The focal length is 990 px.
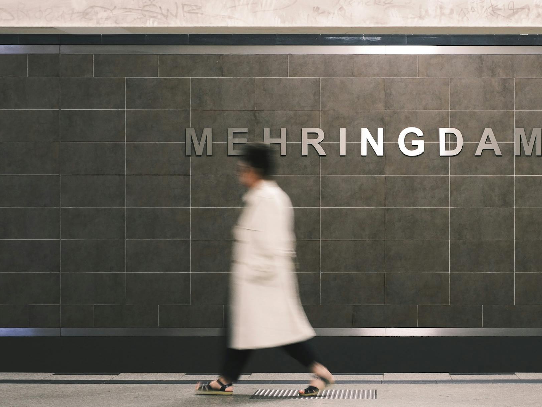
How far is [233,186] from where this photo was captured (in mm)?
9010

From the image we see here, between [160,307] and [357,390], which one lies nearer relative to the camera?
[357,390]

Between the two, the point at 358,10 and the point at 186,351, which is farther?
the point at 186,351

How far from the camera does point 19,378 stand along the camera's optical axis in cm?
857

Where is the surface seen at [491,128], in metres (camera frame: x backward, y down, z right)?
(-8.70, -0.67, 1.97)

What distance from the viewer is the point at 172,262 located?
9111 millimetres

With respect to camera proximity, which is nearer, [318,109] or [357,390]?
[357,390]

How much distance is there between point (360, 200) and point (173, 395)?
251 centimetres

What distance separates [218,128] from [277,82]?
2.18ft

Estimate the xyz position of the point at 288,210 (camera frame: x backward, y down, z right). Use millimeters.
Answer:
(-6916, 49, 124)

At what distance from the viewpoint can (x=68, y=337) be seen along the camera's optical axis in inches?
361

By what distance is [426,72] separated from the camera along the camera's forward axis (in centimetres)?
877

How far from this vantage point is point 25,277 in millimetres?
9235

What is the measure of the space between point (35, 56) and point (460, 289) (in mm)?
4306

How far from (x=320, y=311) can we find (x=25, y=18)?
12.2ft

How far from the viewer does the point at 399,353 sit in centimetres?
882

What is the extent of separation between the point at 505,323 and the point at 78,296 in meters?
3.86

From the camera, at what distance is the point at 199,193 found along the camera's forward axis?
29.7 feet

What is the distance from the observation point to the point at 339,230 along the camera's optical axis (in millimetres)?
8916

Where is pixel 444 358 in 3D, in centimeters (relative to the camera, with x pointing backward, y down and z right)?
(-878, 139, 156)

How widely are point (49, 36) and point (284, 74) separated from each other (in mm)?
2070
